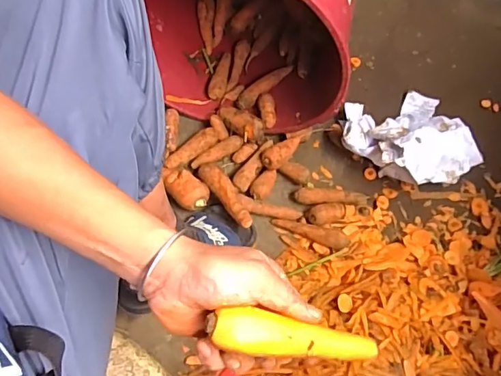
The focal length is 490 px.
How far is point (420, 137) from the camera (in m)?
0.892
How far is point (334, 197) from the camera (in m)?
0.903
